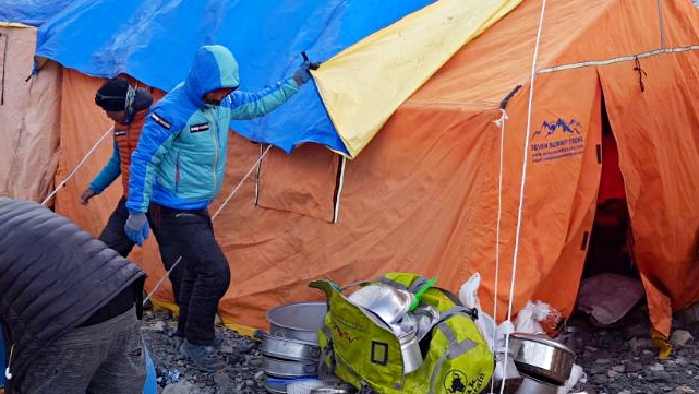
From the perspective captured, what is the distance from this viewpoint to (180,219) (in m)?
5.61

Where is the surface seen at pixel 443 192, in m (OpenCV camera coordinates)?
(0.53, -0.03, 5.58)

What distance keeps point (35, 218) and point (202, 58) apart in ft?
6.01

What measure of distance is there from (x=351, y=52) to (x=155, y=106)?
1.53 metres

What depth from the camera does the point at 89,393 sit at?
4033 mm

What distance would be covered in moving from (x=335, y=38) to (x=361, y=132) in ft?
3.66

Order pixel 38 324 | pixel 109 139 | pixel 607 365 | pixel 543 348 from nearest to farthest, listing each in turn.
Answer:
pixel 38 324 < pixel 543 348 < pixel 607 365 < pixel 109 139

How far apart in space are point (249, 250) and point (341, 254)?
760mm

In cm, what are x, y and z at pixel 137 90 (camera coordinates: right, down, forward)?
(-127, -65, 594)

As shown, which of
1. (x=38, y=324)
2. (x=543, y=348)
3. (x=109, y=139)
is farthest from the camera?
(x=109, y=139)

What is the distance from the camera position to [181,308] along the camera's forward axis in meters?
5.95

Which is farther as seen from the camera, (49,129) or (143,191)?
(49,129)

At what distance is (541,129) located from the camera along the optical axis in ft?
18.1

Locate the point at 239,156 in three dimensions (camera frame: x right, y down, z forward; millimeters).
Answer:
(-721, -269, 6497)

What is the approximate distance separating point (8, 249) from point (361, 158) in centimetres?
266

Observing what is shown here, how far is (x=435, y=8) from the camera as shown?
662 centimetres

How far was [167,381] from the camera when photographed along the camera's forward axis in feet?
18.4

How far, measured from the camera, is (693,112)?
6699mm

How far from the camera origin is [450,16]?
21.0 ft

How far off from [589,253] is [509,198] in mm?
1841

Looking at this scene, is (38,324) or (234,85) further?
(234,85)

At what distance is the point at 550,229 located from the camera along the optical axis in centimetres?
559
